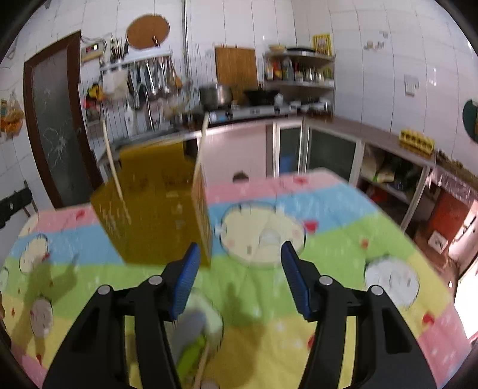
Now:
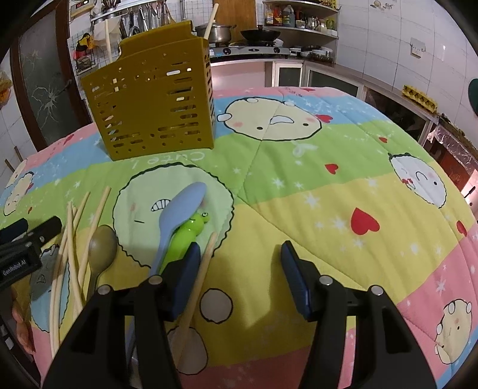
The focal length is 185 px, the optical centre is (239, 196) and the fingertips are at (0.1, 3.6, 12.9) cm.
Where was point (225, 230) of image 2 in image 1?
[217, 344]
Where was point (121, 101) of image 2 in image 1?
[127, 220]
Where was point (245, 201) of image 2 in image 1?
[232, 325]
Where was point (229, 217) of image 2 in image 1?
[220, 337]
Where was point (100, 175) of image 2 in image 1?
[117, 279]
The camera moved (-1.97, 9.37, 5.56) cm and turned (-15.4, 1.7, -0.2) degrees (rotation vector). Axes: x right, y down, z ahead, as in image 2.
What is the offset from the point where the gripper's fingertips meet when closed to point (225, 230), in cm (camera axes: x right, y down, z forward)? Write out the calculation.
In image 1: (217, 344)
Lens distortion: too large to triangulate
Estimated depth ≈ 13.5 cm
Right of the camera = (x - centre x) * depth / focal length = (225 - 239) * 13.5 / 185 = -1.0 cm
Down from the camera = (y - centre y) * depth / focal length = (230 - 196) * 13.5 / 185 = 2.5 cm
From the fingertips = (right, down, depth) - fingertips = (-1.0, 2.5, 13.5) - (0.1, 3.6, 12.9) = (-1.1, -1.1, 0.6) cm
Would the fingertips close on that exact spot? maybe
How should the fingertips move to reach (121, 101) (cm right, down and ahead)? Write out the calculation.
In image 1: (127, 220)
Lens distortion: too large to triangulate
Estimated depth ≈ 15.6 cm
Right of the camera ≈ -13.4 cm
Down from the camera ≈ -10.7 cm
From the fingertips = (right, down, depth) - fingertips = (-13.4, -10.7, 15.6) - (0.1, 3.6, 12.9) = (-13.5, -14.3, 2.7) cm
Would the fingertips close on that exact spot? no
